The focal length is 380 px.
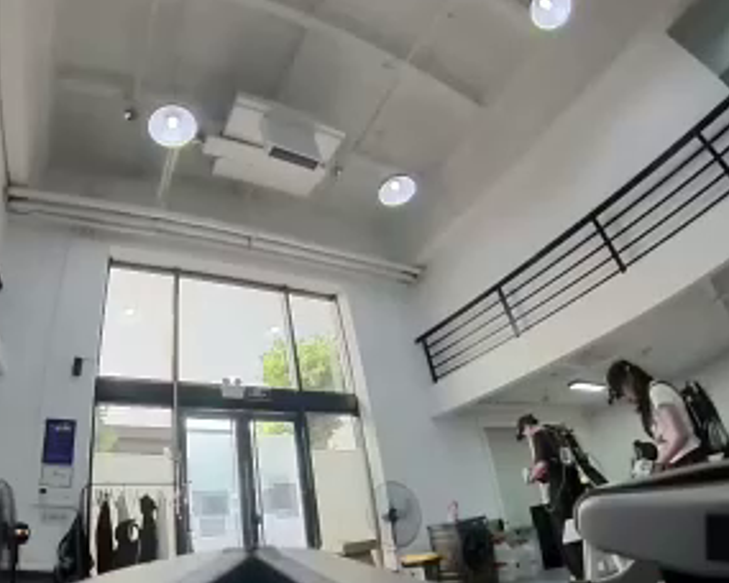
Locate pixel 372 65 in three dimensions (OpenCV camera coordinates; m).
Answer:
(0.225, -3.032, 5.104)

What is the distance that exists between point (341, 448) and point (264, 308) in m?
2.39

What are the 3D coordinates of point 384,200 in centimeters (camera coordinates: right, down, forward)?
(31.2, -130.2, 574.6)

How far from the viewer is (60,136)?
4.04 meters

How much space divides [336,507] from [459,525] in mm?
1599

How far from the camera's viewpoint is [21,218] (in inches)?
146.84

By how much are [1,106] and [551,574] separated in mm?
8979

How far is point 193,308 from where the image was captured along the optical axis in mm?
4924

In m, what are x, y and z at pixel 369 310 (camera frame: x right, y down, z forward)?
(0.092, 0.316, 6.604)

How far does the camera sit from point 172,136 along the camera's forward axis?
3.96 meters

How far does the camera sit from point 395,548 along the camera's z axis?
167.40 inches

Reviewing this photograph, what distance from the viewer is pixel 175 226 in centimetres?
474.6

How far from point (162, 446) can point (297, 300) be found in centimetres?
327.1

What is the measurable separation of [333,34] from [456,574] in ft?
22.13

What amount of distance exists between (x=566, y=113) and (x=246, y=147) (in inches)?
178.85

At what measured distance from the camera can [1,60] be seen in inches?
98.39

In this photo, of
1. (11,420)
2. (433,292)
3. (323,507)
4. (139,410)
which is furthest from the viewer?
(433,292)

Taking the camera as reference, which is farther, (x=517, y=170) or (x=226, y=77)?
(x=517, y=170)

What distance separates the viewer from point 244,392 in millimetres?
4678

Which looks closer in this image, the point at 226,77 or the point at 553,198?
the point at 226,77

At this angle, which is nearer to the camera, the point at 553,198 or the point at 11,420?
the point at 11,420

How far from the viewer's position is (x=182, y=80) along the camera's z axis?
4342 millimetres

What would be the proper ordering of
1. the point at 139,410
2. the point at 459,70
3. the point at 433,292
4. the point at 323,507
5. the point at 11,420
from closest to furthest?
1. the point at 11,420
2. the point at 139,410
3. the point at 323,507
4. the point at 459,70
5. the point at 433,292
